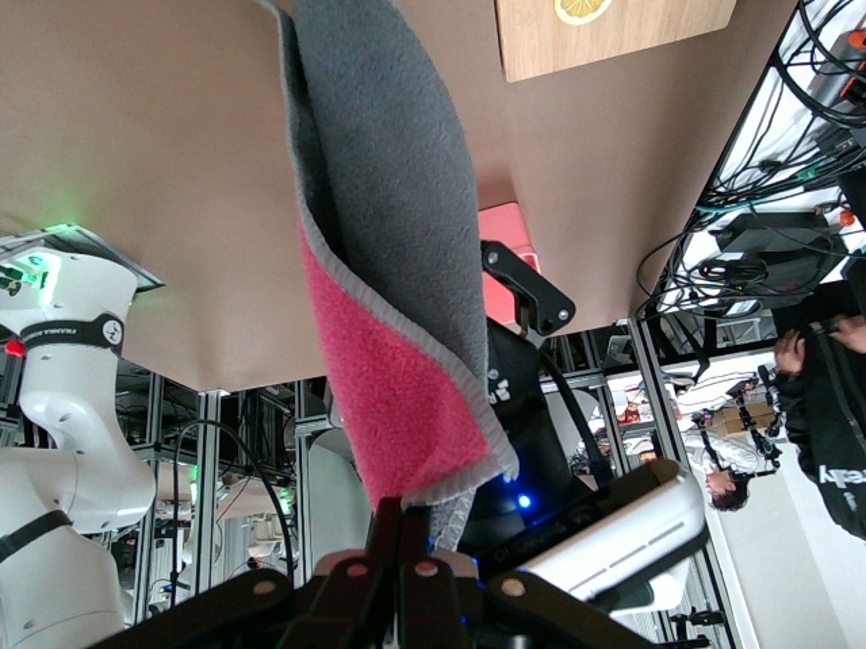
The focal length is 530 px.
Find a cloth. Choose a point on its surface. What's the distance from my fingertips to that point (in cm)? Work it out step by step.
Where the fingertips would meet: at (404, 528), depth: about 16.4 cm
Cloth: at (380, 156), depth: about 17.7 cm
Ahead = object depth - fingertip depth = 17.7 - 16.4 = 1.3 cm
Right of the fingertips: about -0.9 cm
Down from the fingertips: about -12.1 cm
Straight-line distance = sqrt(ahead^2 + right^2 + down^2) = sqrt(1.3^2 + (-0.9)^2 + (-12.1)^2) = 12.2 cm
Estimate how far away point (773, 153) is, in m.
0.795
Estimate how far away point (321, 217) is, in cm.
18.6
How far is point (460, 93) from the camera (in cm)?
59.5
